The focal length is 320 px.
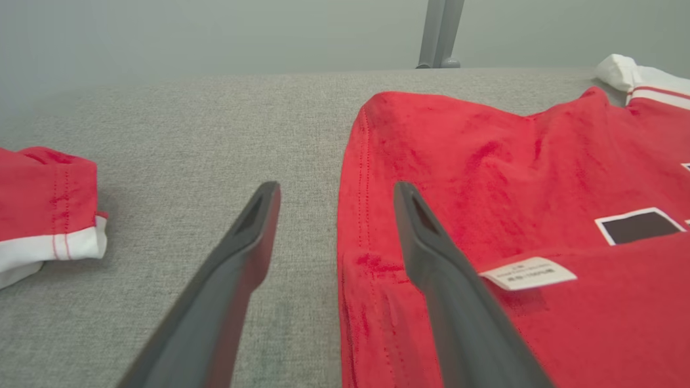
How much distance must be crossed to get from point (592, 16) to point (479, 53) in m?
0.224

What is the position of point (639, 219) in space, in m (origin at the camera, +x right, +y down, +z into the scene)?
(0.148, 0.013, 0.166)

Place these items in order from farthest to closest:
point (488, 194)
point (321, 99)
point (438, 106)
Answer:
point (321, 99)
point (438, 106)
point (488, 194)

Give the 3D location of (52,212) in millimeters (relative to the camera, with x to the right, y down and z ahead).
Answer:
(-134, 9, 136)

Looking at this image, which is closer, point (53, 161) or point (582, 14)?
point (53, 161)

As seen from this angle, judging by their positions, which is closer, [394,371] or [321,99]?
[394,371]

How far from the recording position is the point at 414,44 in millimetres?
597

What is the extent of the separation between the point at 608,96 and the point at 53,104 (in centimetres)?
47.7

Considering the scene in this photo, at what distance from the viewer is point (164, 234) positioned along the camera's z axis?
162 millimetres

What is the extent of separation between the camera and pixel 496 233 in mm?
162

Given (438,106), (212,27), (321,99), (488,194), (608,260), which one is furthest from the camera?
(212,27)

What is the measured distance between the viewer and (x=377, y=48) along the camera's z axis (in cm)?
59.2

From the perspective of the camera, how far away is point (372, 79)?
0.281 m

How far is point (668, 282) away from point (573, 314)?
0.159 ft

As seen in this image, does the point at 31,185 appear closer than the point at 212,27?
Yes

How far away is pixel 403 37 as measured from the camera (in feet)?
1.916

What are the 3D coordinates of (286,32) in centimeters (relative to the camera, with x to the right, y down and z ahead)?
(-10.1, -28.4, 54.1)

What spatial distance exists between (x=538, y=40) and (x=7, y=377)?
81.9cm

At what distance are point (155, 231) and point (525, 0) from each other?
693mm

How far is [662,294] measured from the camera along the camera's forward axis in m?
0.136

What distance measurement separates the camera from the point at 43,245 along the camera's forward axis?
0.421 feet

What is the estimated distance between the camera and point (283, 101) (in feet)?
0.837

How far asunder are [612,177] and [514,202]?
6.3 cm
